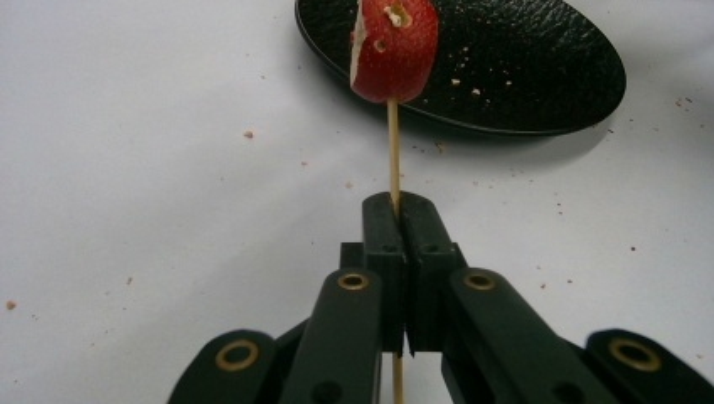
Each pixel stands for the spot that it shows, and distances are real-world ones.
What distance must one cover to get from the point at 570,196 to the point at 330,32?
15.9 centimetres

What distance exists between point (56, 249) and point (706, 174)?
0.320m

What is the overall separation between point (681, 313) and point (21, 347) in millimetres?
240

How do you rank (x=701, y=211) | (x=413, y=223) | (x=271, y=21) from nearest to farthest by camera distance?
1. (x=413, y=223)
2. (x=701, y=211)
3. (x=271, y=21)

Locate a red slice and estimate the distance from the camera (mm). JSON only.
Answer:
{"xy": [393, 49], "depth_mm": 80}

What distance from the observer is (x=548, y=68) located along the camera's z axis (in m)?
0.234

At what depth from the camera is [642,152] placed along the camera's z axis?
0.695 ft

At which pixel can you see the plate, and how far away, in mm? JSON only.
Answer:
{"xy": [539, 76], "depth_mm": 227}

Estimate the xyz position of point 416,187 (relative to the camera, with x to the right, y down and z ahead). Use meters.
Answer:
(0.029, -0.006, 0.173)

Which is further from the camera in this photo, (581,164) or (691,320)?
(581,164)

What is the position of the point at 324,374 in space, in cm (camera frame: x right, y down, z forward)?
(-0.4, 2.3, 4.9)

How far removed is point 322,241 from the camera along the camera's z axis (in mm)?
148

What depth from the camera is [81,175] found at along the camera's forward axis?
152 mm

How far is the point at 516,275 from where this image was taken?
0.150m

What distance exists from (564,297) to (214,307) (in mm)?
135

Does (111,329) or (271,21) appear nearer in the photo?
(111,329)

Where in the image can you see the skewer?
(391, 147)

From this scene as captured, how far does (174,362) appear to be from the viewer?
0.375 ft

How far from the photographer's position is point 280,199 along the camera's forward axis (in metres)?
0.158

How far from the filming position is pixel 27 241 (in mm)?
132
